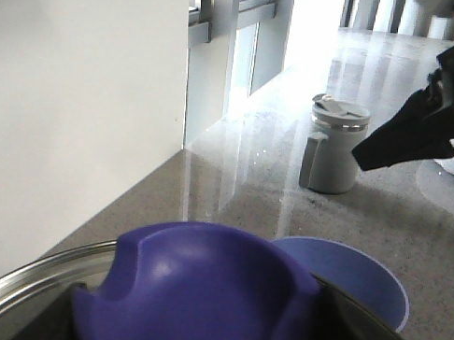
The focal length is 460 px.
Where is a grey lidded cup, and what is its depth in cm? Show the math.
Location: (333, 145)
Edge pixels: (326, 193), (342, 100)
Apparent size = sqrt((342 - 326)**2 + (193 - 100)**2) = 94 px
Actual size ~ 14.7 cm
Depth = focal length * actual size / apparent size = 460 * 14.7 / 94 = 71.9 cm
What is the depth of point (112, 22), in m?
0.530
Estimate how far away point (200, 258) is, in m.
0.124
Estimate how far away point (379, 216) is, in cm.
66.1
